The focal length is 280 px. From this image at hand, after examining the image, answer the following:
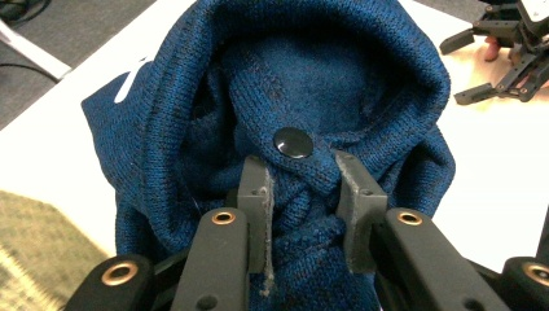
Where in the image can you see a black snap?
[293, 141]

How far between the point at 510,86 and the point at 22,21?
6.372 feet

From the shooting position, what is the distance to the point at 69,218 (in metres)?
0.305

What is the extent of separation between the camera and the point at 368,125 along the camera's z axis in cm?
11.0

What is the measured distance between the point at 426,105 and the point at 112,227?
0.326m

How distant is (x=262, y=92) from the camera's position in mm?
94

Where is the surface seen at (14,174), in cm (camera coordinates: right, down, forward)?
(-30.5, 2.2, 32.8)

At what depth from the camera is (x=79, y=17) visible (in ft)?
4.580

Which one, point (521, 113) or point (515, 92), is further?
point (521, 113)

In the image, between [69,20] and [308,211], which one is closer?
[308,211]

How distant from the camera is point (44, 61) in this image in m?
1.250

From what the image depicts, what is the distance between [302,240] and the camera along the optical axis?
0.086m

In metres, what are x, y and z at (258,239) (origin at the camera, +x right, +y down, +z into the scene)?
(-0.004, 0.023, 0.077)

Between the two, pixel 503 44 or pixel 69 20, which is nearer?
pixel 503 44

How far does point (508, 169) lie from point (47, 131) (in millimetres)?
566

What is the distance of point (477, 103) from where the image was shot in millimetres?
345

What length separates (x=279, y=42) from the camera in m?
0.097

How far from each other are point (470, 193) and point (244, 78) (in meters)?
0.334
